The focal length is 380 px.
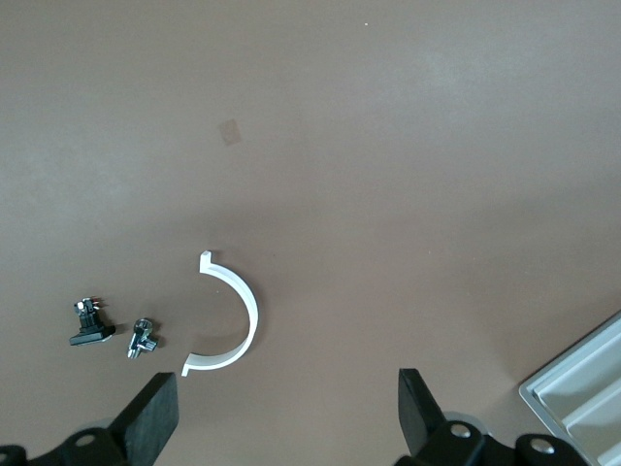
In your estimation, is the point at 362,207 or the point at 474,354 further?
the point at 474,354

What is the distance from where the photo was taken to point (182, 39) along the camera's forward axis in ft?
1.528

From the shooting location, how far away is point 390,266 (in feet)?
1.729

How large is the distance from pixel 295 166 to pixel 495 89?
10.64 inches

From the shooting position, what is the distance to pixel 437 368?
562 millimetres

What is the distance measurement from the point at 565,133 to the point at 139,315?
0.638 m

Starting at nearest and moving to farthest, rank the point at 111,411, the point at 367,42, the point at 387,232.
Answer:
the point at 367,42 → the point at 387,232 → the point at 111,411

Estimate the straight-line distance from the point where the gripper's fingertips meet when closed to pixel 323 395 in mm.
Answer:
453

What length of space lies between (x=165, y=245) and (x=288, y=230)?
0.578 feet

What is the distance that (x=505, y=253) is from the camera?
51.8cm

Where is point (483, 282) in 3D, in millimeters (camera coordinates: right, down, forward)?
(240, 63, 528)

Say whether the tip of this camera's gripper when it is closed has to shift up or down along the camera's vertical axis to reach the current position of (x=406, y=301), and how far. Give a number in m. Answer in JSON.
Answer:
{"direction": "down", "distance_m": 0.030}

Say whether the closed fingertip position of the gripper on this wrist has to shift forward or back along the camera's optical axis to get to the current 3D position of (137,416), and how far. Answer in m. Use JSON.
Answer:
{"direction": "back", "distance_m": 0.047}

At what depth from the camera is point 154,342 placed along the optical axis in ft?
1.832

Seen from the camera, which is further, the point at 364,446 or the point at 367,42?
the point at 364,446

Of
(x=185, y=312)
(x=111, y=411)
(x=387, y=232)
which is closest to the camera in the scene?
(x=387, y=232)

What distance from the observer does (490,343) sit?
0.550m

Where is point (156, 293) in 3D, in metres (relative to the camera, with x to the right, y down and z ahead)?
(-0.229, 0.082, 0.547)

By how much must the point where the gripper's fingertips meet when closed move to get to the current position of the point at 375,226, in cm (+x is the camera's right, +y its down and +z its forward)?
(9.4, -7.7, 35.0)

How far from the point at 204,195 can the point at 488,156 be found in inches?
15.00

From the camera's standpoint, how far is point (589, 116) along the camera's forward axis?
473mm

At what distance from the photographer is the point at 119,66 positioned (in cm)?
47.5

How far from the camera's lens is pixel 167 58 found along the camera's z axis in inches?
18.56

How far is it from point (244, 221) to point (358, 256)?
0.543ft

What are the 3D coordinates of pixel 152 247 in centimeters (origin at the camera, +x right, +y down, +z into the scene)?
(-22.7, 1.4, 53.0)

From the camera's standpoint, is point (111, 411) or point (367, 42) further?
point (111, 411)

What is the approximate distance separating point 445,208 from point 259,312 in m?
0.300
